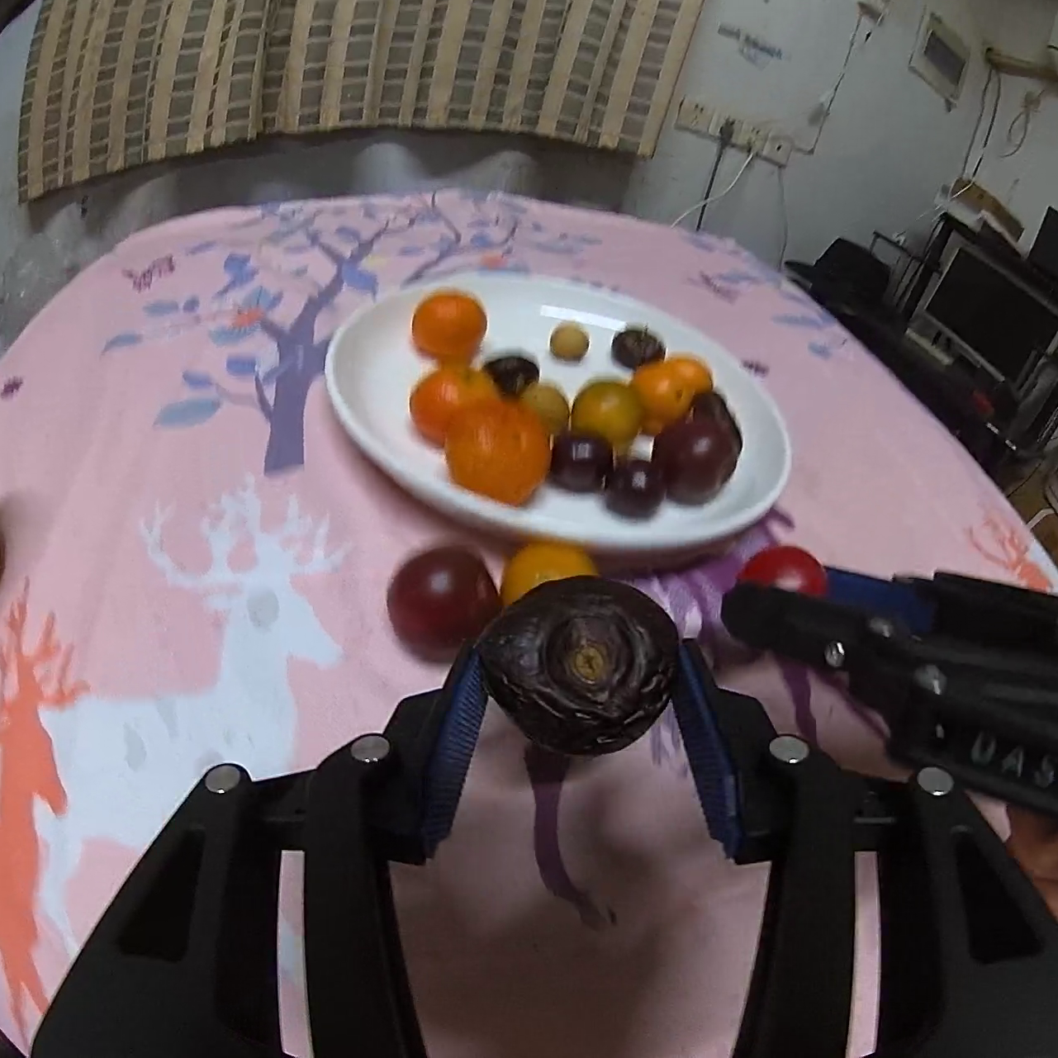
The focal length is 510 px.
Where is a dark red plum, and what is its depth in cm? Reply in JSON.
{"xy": [438, 600], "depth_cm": 15.4}
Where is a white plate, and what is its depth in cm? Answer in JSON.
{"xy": [387, 396], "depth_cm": 24.9}
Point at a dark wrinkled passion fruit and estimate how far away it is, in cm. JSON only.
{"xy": [581, 666], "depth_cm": 10.6}
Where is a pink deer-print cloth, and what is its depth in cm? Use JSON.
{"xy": [173, 495], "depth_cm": 18.2}
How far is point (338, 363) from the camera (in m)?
0.22
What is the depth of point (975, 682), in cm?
7.6
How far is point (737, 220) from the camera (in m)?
1.09
